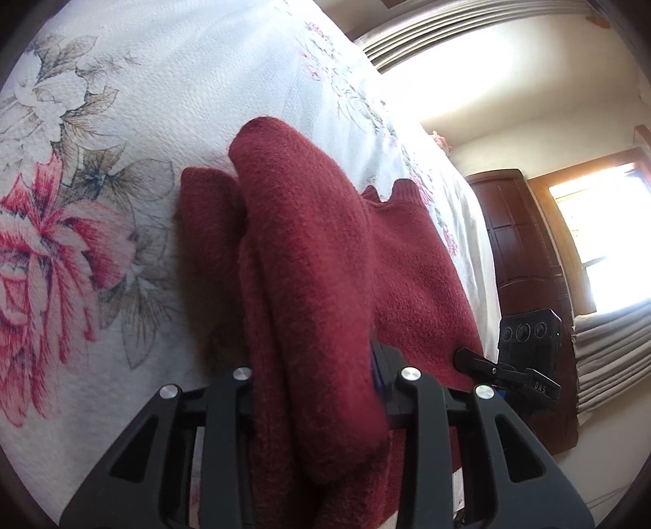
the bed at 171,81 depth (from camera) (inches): 5
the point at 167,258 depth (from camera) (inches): 5
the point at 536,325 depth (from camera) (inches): 7
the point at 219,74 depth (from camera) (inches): 8
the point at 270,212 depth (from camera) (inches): 4
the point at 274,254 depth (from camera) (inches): 3
